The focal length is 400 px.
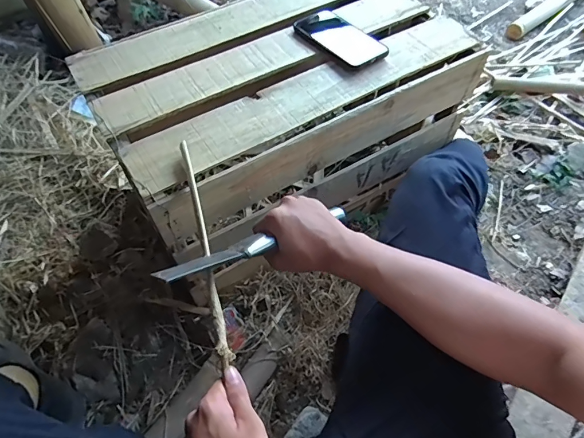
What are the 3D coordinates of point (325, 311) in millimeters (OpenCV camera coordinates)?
(62, 168, 724)

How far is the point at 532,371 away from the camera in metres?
0.353

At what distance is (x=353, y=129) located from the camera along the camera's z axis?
60.6 centimetres

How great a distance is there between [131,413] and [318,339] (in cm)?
33.9

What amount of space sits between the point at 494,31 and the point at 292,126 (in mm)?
1124

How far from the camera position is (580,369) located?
13.01 inches

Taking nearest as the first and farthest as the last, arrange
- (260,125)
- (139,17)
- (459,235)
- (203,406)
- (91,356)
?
(203,406)
(459,235)
(260,125)
(91,356)
(139,17)

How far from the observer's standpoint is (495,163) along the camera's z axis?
3.125ft

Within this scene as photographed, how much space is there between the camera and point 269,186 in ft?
1.948

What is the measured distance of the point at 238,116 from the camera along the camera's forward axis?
0.563m

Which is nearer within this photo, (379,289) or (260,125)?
(379,289)

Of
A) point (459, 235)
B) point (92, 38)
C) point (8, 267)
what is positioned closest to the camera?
point (459, 235)

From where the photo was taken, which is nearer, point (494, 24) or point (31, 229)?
point (31, 229)

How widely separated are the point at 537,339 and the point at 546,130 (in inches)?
32.96

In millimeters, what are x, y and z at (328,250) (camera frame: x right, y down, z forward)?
(41, 35, 446)

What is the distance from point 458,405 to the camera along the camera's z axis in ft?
1.320

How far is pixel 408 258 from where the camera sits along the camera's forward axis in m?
0.429

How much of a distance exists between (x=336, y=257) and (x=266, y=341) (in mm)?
316

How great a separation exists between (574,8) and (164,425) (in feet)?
5.555

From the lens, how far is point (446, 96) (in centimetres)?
67.6

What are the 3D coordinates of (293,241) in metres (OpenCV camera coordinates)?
(0.002, 0.026, 0.451)

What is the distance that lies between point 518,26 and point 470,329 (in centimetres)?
125.5

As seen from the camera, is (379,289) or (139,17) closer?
(379,289)
